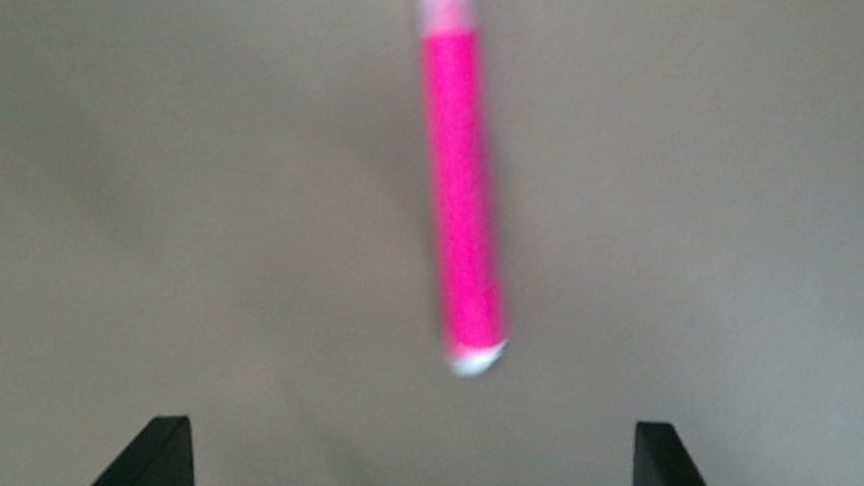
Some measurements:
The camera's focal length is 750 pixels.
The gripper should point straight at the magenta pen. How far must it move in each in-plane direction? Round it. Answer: 0 inches to the right, then 2 inches up
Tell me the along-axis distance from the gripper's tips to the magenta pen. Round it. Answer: 2 inches
